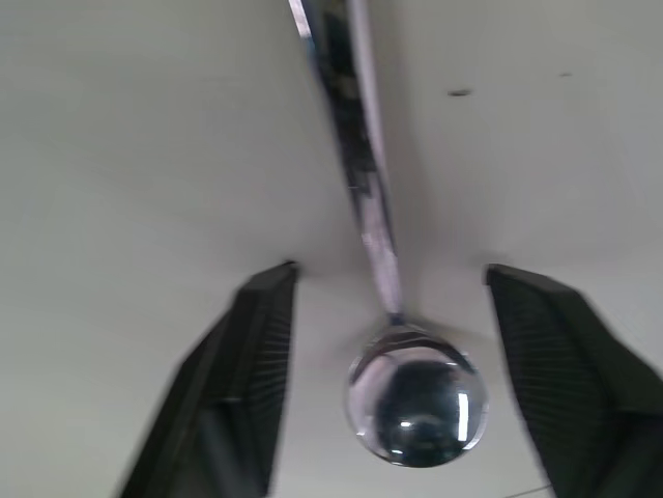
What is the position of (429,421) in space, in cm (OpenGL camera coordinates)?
(2.4, -4.0, -9.4)

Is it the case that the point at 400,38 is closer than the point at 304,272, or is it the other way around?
the point at 400,38

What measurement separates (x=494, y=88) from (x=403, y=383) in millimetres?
67

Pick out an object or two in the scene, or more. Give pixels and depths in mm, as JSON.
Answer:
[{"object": "metal spoon", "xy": [419, 399], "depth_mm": 99}]

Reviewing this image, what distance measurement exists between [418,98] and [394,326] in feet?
0.204

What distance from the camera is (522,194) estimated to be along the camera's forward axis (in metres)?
0.091

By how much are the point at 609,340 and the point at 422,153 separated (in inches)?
1.85

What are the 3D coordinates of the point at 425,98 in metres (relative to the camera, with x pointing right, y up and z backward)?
(0.019, 0.028, -0.077)

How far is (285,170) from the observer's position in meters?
0.083

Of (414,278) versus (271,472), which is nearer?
(271,472)

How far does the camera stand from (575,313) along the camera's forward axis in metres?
0.070

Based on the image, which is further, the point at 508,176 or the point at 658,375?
the point at 508,176

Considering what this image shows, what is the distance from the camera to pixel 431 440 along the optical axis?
95 millimetres

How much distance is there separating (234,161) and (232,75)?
17 mm

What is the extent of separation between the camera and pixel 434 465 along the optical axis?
97 millimetres

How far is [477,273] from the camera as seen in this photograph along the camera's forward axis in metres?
0.105

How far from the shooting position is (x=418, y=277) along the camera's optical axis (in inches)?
4.09

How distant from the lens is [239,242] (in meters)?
0.094
